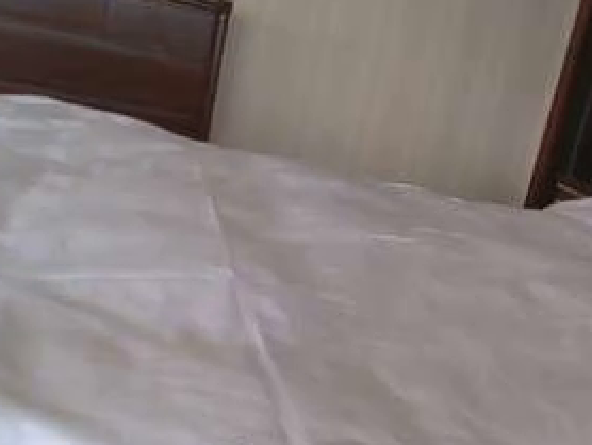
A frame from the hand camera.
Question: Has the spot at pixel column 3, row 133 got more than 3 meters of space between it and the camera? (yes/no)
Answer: No

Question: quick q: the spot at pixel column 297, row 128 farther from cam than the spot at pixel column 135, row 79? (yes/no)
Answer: Yes

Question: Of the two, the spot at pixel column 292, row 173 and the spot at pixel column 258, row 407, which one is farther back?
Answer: The spot at pixel column 292, row 173

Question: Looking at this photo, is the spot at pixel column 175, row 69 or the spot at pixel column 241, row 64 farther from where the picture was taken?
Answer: The spot at pixel column 241, row 64

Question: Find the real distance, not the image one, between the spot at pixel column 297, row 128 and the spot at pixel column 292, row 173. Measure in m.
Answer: 2.25 meters

